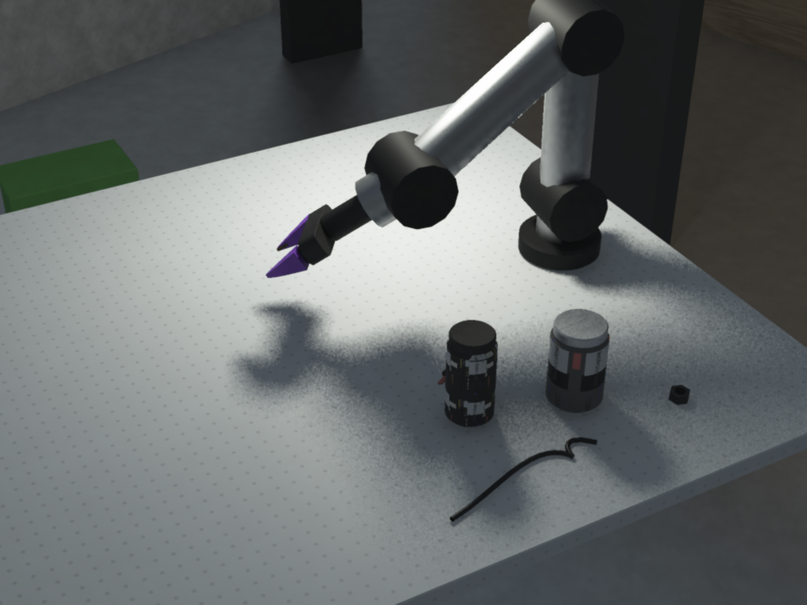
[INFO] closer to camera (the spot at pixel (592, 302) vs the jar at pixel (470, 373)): The jar at pixel (470, 373).
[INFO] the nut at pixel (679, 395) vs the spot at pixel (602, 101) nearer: The nut at pixel (679, 395).
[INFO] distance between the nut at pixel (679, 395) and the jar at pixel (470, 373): 0.3 m.
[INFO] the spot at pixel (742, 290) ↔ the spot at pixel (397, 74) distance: 1.7 m.
